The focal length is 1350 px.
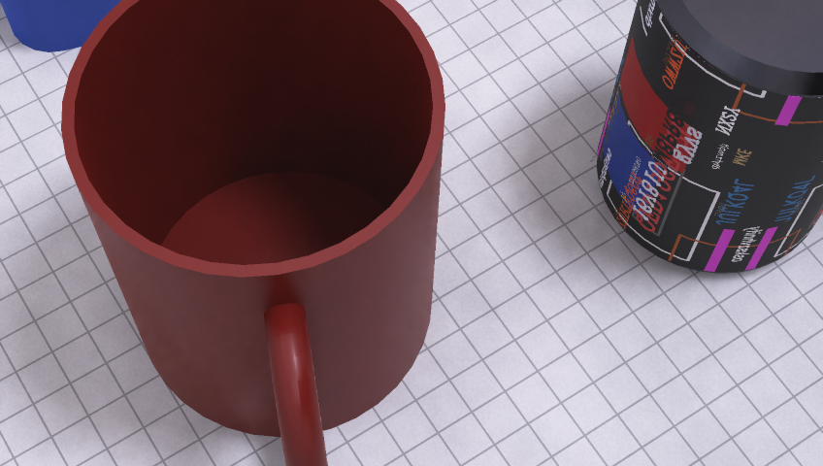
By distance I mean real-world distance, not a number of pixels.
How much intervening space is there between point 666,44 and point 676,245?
8.5 cm

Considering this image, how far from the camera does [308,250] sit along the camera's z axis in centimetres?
42.3

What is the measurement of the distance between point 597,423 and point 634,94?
9.9cm

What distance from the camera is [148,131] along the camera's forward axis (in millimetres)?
377

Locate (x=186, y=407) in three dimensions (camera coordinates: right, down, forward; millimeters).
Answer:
(-67, 52, 403)

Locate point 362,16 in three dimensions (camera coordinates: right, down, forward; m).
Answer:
(-0.013, -0.056, 0.347)

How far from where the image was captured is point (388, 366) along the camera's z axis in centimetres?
38.6

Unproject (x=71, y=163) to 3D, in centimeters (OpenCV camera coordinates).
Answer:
(-7.9, -1.6, 31.3)

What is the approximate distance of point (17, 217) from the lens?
431mm

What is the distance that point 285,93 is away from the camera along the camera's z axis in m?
0.40

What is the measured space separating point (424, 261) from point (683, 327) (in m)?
0.10

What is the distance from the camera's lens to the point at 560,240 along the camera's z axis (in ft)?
1.41

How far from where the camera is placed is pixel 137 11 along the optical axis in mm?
336

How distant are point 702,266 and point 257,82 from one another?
14.8 centimetres

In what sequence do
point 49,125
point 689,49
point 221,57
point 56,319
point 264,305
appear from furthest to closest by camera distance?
1. point 49,125
2. point 56,319
3. point 221,57
4. point 689,49
5. point 264,305

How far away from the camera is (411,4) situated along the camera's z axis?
472mm

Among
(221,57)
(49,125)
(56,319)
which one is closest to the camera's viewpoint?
(221,57)

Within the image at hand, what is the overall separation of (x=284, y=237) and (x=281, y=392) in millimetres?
123

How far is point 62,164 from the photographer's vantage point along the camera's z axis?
44.0 centimetres

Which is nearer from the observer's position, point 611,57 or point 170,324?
point 170,324

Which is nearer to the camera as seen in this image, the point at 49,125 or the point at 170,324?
the point at 170,324

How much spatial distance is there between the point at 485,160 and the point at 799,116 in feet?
0.42

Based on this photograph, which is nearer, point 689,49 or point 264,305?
point 264,305
